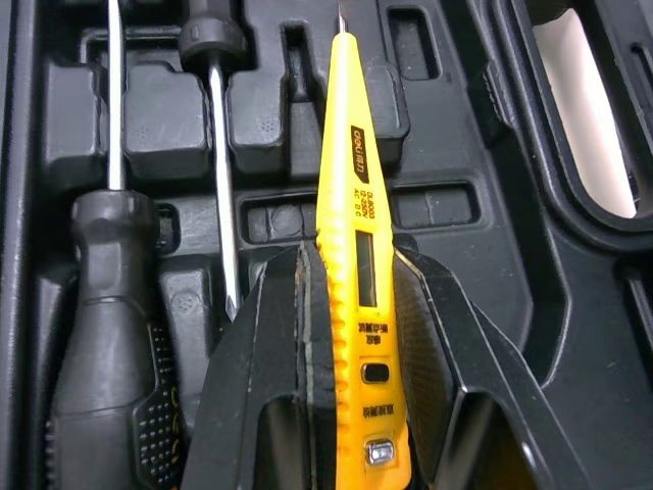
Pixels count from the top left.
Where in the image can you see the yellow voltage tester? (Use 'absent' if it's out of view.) (347, 154)
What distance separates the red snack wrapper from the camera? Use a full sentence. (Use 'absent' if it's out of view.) absent
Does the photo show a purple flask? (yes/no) No.
